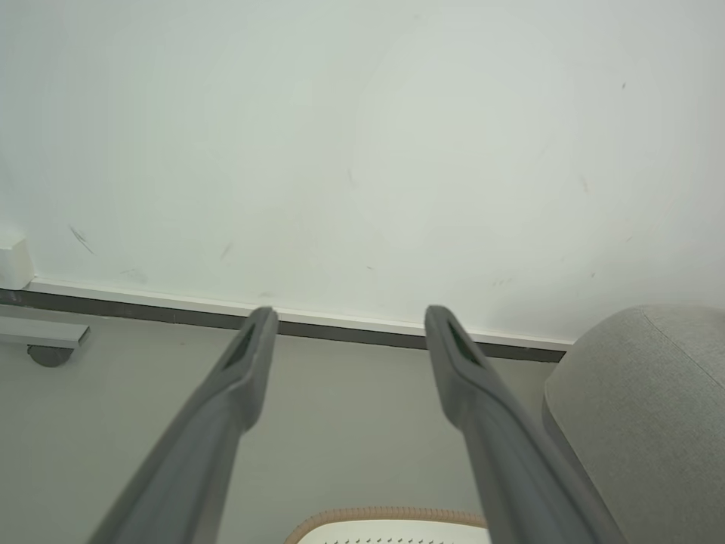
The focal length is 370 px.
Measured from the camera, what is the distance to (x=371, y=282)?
767mm

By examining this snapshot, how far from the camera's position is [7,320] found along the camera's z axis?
1.856 feet

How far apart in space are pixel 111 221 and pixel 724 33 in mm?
1070

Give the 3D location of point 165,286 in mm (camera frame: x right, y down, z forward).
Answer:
(-397, 29, 717)

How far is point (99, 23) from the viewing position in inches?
19.35

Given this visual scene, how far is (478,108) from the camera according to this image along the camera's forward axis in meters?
0.614

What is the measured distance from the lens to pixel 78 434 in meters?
0.518

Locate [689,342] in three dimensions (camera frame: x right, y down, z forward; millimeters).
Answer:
(434, 94, 491)

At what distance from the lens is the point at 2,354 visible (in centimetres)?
59.1

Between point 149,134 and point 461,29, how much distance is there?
503mm

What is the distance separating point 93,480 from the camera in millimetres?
471

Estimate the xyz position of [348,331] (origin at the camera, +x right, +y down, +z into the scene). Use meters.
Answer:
(-0.031, 0.133, 0.823)

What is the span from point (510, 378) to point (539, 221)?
0.365 meters

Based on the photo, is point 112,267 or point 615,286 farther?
point 615,286

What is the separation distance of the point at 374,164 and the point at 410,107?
104 millimetres

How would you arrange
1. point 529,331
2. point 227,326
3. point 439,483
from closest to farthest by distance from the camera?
point 439,483 → point 227,326 → point 529,331

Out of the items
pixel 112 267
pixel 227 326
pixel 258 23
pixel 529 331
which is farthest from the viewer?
pixel 529 331

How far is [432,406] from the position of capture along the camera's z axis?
740mm

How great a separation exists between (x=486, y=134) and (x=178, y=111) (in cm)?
50.0

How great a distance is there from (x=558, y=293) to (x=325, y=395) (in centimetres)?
55.7

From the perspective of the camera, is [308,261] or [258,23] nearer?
[258,23]

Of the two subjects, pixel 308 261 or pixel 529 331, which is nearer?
pixel 308 261

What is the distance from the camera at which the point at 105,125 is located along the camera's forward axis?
0.557 metres
